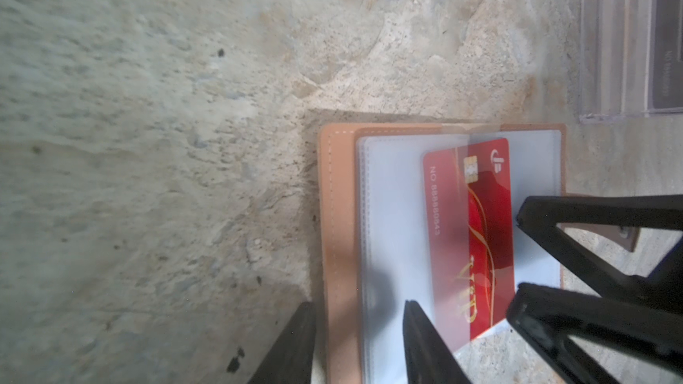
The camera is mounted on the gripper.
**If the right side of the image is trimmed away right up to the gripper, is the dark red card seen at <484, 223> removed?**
Yes.

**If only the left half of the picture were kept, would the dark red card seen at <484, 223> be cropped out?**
Yes.

